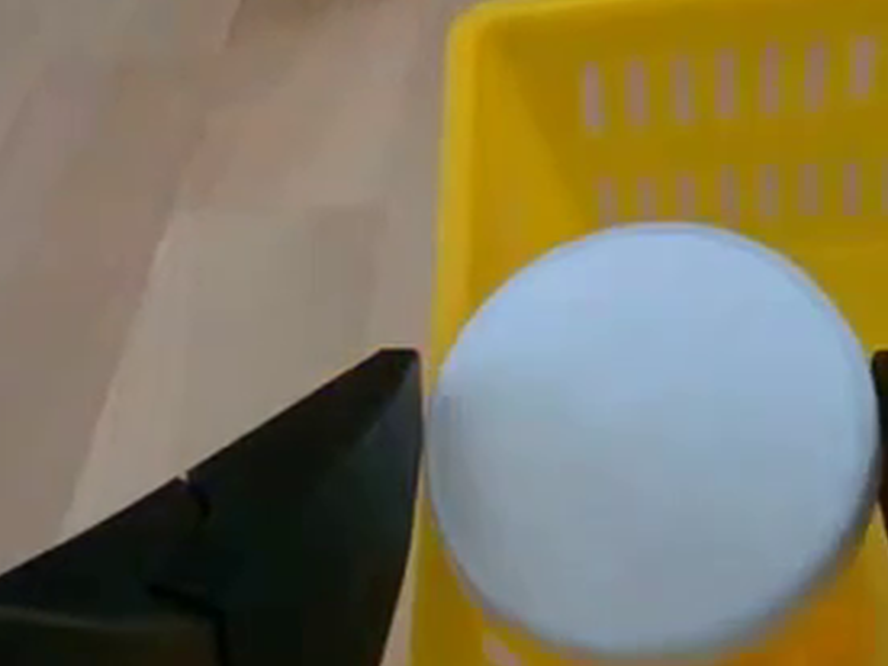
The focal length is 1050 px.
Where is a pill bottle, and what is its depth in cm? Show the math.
Location: (657, 448)
Endpoints: (426, 444), (879, 444)
Apparent size = 879 - 426 = 453 px
Physical size ~ 4.1 cm
Distance from the camera = focal length * physical size / apparent size = 1050 * 4.1 / 453 = 9.5 cm
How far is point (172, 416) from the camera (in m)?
0.191
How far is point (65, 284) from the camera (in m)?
0.214
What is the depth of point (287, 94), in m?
0.237
